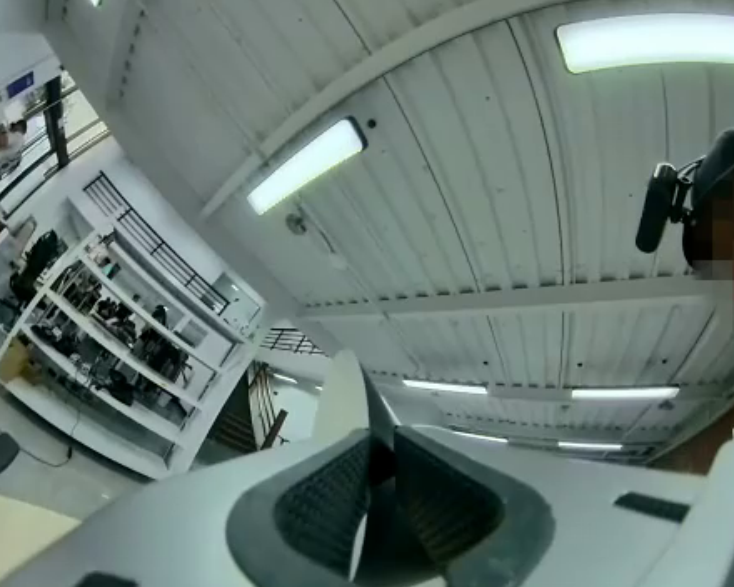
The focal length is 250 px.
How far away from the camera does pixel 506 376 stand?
3192mm

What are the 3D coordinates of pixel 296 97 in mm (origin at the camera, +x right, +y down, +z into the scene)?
(-500, -1357, 1481)

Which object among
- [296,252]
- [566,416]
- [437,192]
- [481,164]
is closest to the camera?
[481,164]

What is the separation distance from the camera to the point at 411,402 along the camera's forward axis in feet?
17.176

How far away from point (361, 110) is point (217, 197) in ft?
5.715

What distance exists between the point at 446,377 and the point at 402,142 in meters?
3.595

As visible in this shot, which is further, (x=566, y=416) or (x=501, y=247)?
(x=566, y=416)

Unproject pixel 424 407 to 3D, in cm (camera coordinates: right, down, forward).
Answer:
(126.0, 253.3, 516.8)

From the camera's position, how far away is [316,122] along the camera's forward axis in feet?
5.065

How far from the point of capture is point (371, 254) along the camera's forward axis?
96.14 inches

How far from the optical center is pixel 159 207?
6038mm

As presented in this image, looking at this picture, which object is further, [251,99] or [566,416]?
[566,416]

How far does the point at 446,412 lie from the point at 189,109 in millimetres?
6763

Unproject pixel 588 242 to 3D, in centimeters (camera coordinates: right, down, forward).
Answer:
(156.2, -38.0, 141.7)

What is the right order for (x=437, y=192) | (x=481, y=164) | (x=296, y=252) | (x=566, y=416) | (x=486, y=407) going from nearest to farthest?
(x=481, y=164) → (x=437, y=192) → (x=296, y=252) → (x=566, y=416) → (x=486, y=407)

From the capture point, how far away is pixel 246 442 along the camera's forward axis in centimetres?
480.7

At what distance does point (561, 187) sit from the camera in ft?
4.158

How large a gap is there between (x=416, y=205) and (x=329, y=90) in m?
0.983

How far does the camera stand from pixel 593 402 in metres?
2.879

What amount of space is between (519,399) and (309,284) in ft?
11.376

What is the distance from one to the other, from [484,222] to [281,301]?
2.956 meters

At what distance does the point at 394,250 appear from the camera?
228.9 centimetres

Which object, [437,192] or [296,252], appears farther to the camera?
[296,252]
